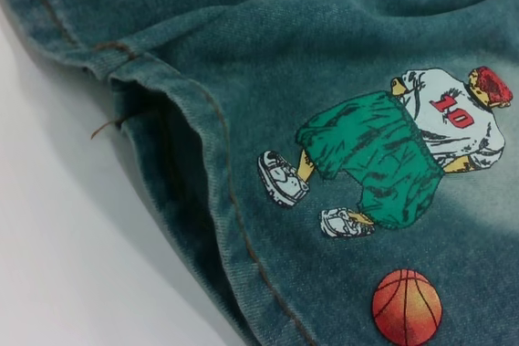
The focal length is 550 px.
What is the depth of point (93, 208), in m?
0.189
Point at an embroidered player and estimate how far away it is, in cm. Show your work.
Pixel: (418, 131)
Edges: (366, 95), (423, 212)
Size in the image = √((423 - 366)² + (212 - 95)²) = 130 px
Actual size ≈ 5.6 cm
Distance from the camera = focal length × actual size / size in the image = 550 × 5.6 / 130 = 23.7 cm
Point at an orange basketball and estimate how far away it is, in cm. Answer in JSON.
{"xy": [405, 300], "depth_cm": 21.0}
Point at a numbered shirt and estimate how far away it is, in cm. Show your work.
Pixel: (456, 127)
Edges: (426, 70), (481, 167)
Size in the image = √((481 - 426)² + (167 - 70)²) = 112 px
Actual size ≈ 5.3 cm
Distance from the camera = focal length × actual size / size in the image = 550 × 5.3 / 112 = 26.0 cm
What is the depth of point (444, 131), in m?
0.260
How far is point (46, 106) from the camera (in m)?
0.199
